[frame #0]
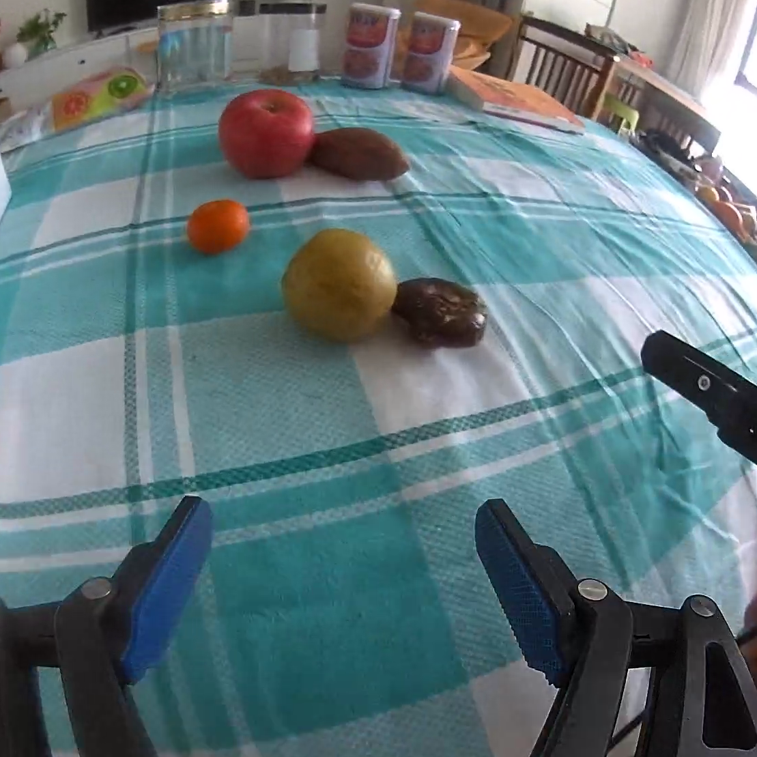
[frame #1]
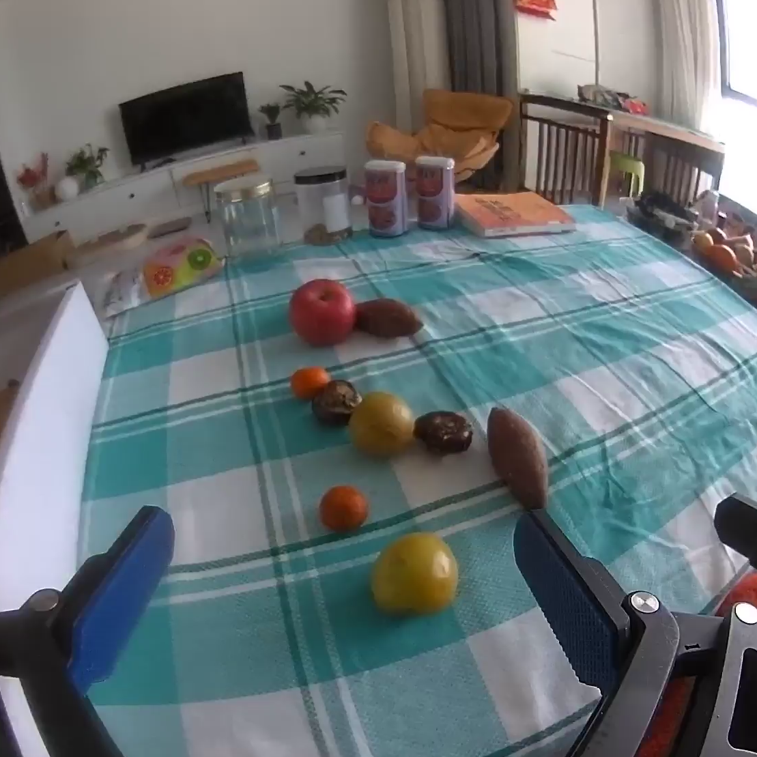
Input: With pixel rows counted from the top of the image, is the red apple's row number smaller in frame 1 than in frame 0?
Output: No.
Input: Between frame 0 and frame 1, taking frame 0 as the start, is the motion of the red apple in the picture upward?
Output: No.
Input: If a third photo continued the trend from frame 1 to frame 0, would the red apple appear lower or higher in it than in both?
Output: Higher.
